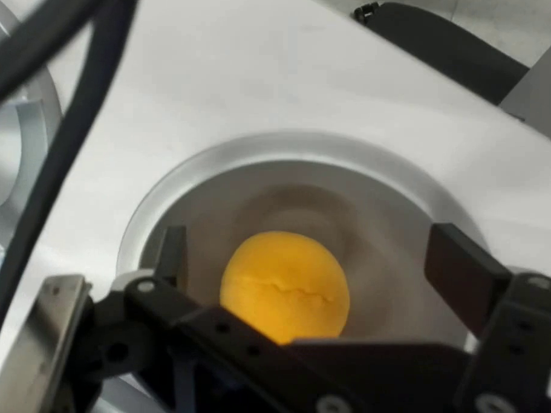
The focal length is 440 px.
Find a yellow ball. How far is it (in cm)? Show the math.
Pixel: (283, 286)
Edges: (235, 251), (345, 324)
Span in the image = sqrt((345 - 235)**2 + (324 - 251)**2) = 132 px
Real span ~ 5.9 cm
Distance = focal length * real span / span in the image = 440 * 5.9 / 132 = 19.7 cm
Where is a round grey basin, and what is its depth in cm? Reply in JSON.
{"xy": [302, 146], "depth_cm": 17.5}
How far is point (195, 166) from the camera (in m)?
0.190
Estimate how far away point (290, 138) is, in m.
0.176
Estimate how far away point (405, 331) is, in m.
0.204
